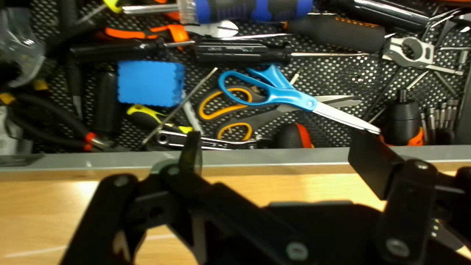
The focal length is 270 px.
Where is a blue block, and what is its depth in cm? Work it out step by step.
Pixel: (151, 84)
Edge pixels: (116, 81), (183, 86)
Size in pixels = √((183 − 116)² + (86 − 81)²) = 67 px
Real size ≈ 7.1 cm
Depth = focal length × real size ÷ size in pixels = 270 × 7.1 ÷ 67 = 28.6 cm
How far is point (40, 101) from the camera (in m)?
0.302
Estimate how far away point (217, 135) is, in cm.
34.0
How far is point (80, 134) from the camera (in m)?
0.304
